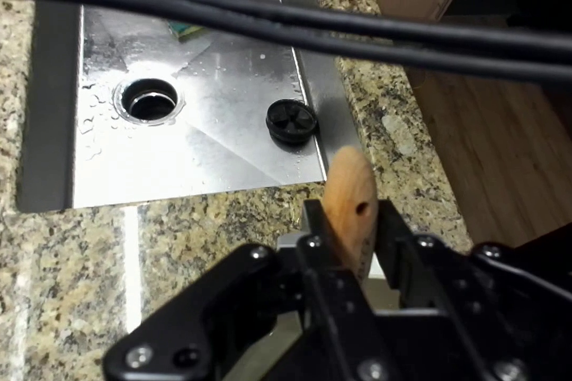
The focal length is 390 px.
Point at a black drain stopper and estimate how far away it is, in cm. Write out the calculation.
Pixel: (291, 115)
Opposite edges: (266, 117), (317, 126)
Span in the image = sqrt((317 - 266)^2 + (126 - 117)^2) = 52 px
True span: about 8.6 cm
Depth = focal length * true span / span in the image = 390 * 8.6 / 52 = 64.5 cm
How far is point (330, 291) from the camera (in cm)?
9.8
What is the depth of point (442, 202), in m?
0.46
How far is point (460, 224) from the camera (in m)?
0.45
